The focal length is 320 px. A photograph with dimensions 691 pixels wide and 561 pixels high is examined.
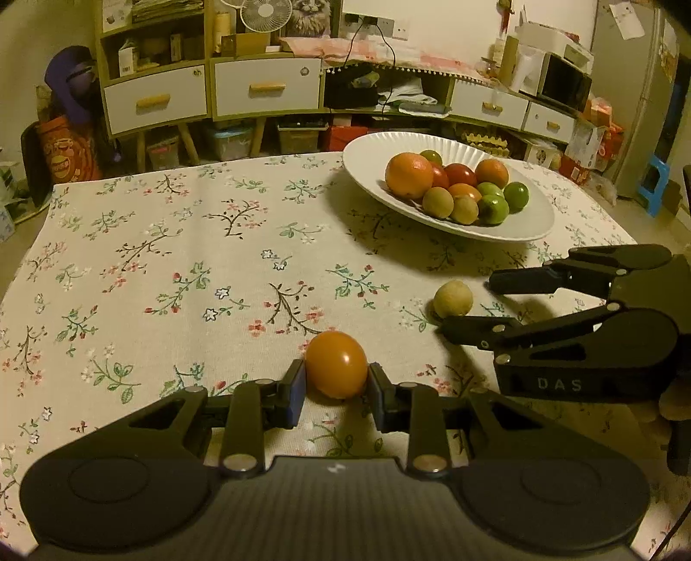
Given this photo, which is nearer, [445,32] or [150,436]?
[150,436]

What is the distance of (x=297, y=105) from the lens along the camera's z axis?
0.968 metres

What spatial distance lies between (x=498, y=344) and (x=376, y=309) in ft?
0.263

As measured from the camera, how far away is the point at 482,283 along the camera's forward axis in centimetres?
22.2

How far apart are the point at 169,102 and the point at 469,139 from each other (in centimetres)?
123.1

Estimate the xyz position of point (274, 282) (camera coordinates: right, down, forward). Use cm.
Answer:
(-4.0, -0.9, 20.7)

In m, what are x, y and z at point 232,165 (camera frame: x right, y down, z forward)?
(-0.112, -0.141, 0.317)

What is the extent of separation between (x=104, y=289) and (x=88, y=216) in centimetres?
12.8

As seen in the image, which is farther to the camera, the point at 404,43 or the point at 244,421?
the point at 404,43

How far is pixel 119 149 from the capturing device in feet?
2.959

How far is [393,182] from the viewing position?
0.816 ft

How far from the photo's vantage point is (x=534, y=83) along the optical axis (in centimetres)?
104.8

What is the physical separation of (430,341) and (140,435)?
163mm

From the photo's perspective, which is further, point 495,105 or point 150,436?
point 495,105

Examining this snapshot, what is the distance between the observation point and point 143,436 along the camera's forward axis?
0.201ft

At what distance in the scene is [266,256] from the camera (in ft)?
0.730

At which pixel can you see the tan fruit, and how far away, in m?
[452, 299], 0.188 m

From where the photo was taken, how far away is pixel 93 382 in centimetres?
14.1

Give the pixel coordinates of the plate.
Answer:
(518, 229)

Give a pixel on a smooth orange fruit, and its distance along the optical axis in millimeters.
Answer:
(336, 365), 141 millimeters
